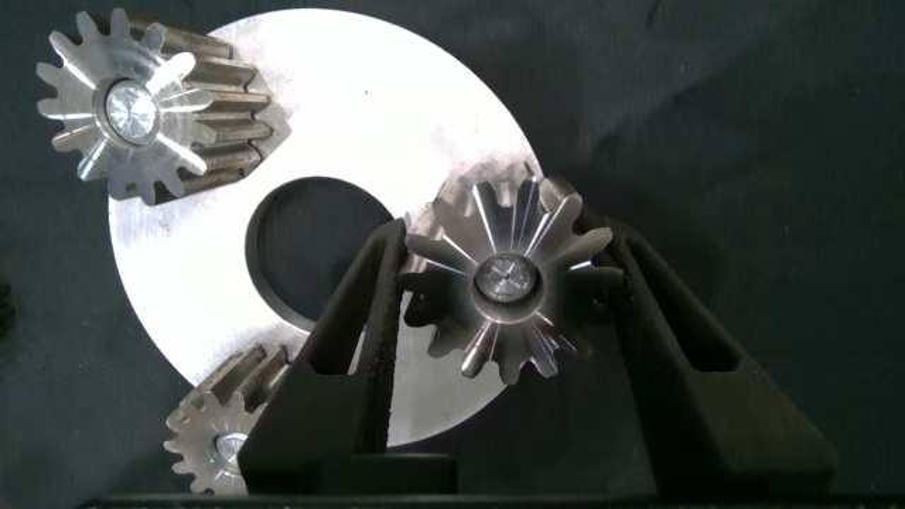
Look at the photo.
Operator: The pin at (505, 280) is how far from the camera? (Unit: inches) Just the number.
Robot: 3.9
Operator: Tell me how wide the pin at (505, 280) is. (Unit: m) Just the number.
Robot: 0.013
